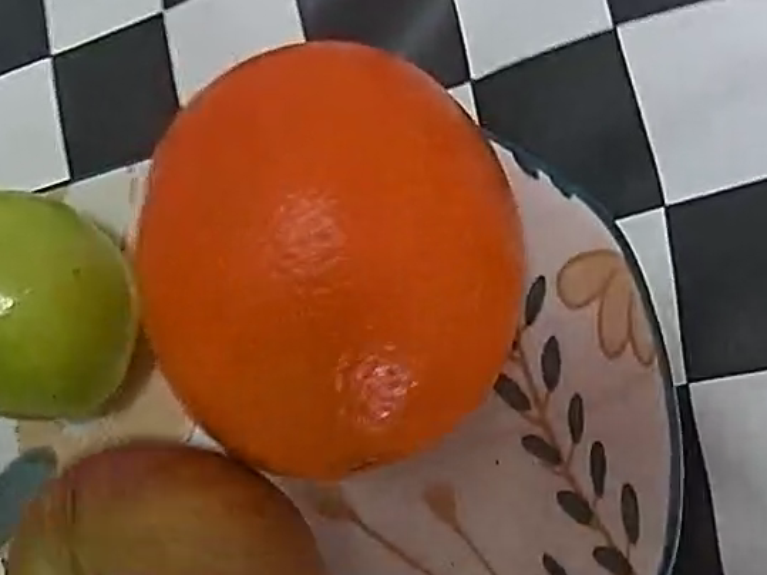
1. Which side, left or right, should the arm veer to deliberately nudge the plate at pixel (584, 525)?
right
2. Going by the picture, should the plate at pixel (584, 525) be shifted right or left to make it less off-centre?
left
